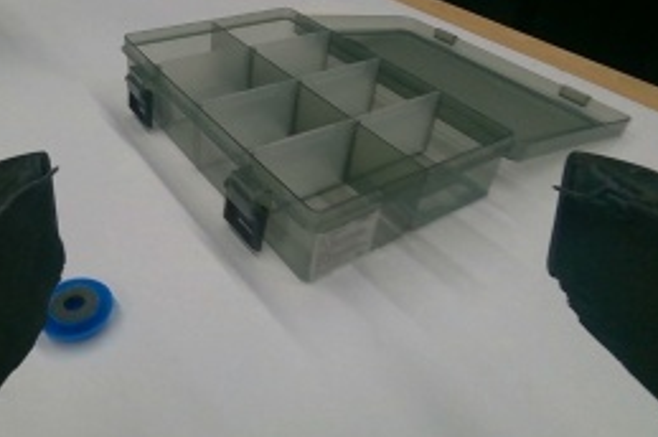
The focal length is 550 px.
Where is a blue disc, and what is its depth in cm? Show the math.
Pixel: (80, 303)
Endpoints: (71, 340), (86, 281)
Size in pixels = sqrt((86 - 71)^2 + (340 - 281)^2) = 61 px
Real size: about 2.3 cm
Depth = focal length * real size / size in pixels = 550 * 2.3 / 61 = 20.7 cm
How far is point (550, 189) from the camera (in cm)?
30.9
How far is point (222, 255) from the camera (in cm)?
25.2
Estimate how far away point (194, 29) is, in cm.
36.7
